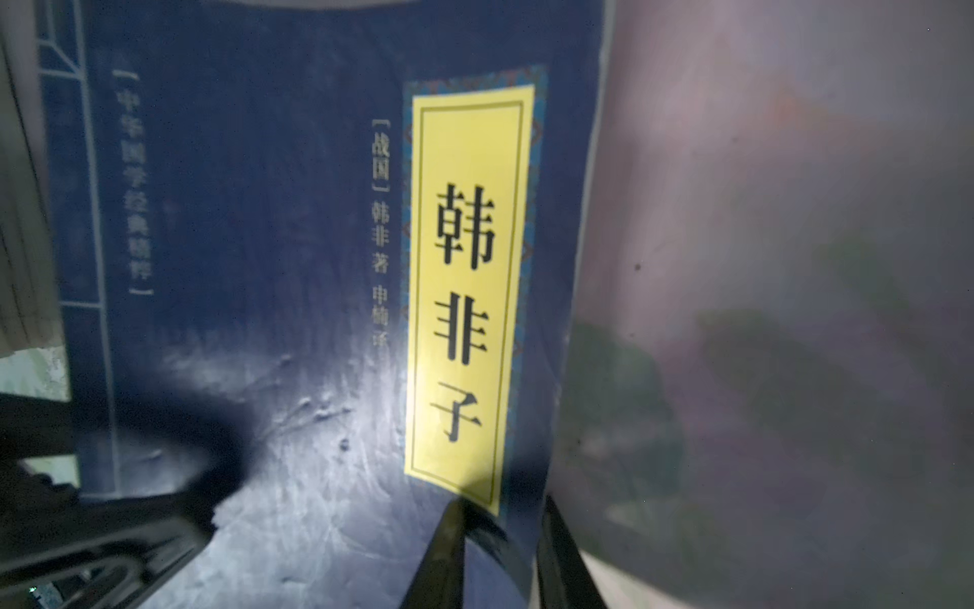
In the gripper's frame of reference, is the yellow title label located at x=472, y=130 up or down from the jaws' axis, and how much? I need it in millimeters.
up: 87 mm
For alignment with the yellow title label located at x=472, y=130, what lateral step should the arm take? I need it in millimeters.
left: 4 mm
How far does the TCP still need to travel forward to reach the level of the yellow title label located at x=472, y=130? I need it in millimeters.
14 mm
